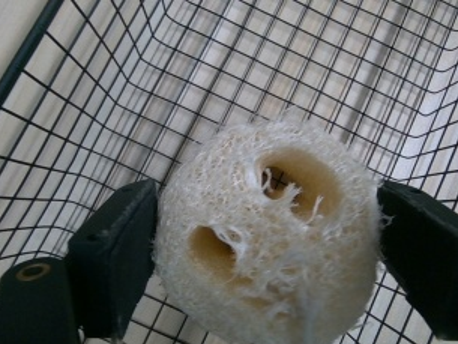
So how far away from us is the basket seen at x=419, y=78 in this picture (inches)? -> Around 7.0 inches.
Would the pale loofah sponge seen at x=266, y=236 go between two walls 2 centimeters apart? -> Nope.
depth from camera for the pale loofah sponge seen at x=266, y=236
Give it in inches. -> Around 3.1 inches.
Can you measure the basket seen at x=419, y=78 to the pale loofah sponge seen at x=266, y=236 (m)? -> Around 0.154 meters.
